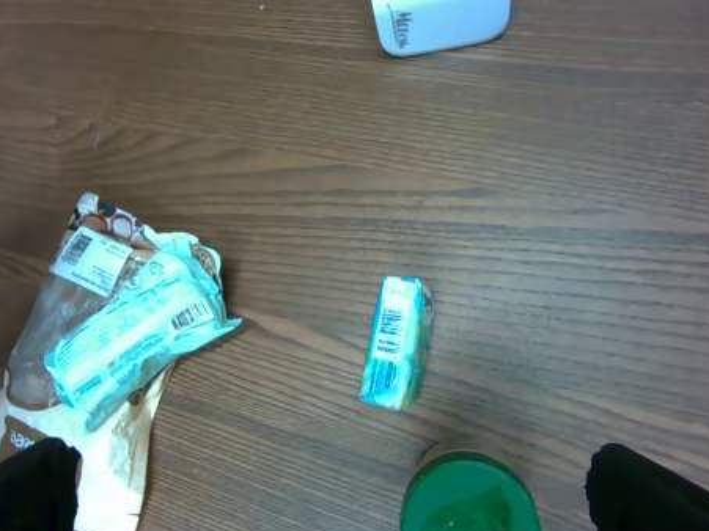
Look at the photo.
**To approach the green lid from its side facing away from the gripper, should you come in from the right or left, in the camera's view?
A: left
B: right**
B: right

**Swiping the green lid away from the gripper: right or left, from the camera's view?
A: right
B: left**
A: right

